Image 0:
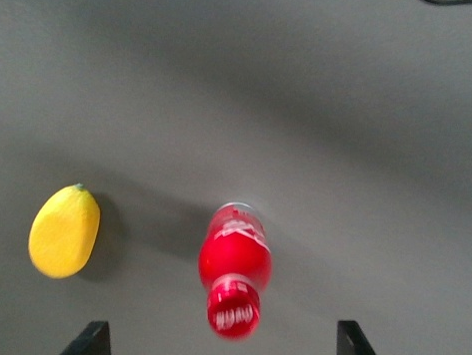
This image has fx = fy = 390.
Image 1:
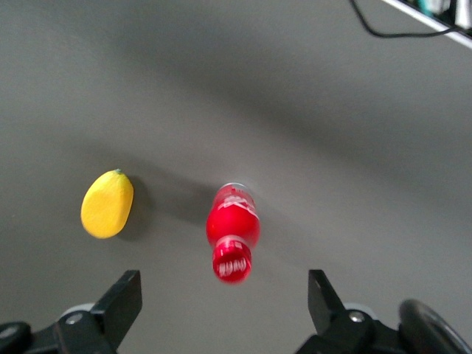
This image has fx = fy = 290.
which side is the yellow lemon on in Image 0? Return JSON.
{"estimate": "left"}

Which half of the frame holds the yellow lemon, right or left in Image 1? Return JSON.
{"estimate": "left"}

